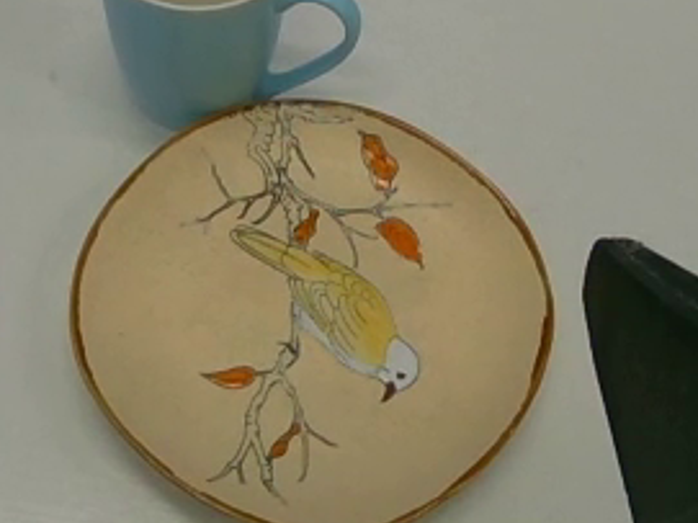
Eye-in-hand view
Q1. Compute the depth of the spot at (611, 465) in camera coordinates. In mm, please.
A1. 425 mm

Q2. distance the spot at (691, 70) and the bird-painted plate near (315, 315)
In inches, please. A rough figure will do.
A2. 10 in

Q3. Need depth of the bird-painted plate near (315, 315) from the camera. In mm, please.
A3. 434 mm

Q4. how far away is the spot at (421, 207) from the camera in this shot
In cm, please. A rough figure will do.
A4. 46 cm

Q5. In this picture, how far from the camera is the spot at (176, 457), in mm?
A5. 390 mm

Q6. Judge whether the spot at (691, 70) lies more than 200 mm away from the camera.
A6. Yes

